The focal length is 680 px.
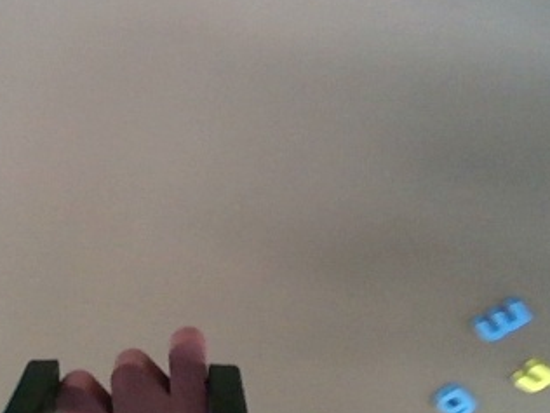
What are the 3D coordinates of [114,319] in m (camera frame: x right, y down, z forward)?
(-0.119, 0.083, 0.489)

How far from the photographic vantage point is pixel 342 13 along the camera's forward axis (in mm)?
405

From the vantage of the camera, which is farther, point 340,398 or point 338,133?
point 340,398

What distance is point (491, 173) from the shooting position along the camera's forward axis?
47.9 centimetres

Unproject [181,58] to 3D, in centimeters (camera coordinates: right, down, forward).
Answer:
(-5.7, -8.9, 40.0)

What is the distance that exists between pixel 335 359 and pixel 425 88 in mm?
224

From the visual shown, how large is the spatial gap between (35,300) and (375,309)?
250mm

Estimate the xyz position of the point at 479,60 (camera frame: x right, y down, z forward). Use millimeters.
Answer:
(125, -91, 436)

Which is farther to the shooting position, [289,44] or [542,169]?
[542,169]

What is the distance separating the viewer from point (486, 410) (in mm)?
596

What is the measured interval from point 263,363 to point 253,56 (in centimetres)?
24.5

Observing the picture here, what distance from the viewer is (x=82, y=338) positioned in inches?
19.46

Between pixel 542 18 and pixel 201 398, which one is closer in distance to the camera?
pixel 201 398

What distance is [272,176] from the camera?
452mm

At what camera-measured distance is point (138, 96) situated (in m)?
0.407

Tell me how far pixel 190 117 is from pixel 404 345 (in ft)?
0.837

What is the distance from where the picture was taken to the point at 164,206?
449 millimetres

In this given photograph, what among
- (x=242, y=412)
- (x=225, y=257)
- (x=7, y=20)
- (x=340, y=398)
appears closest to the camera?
(x=242, y=412)

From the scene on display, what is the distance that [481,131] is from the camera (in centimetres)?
46.1

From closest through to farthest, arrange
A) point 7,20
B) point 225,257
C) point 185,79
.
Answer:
point 7,20
point 185,79
point 225,257

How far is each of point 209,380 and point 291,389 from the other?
0.416m

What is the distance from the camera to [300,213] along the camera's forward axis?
0.470 m

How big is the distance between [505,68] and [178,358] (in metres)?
0.359
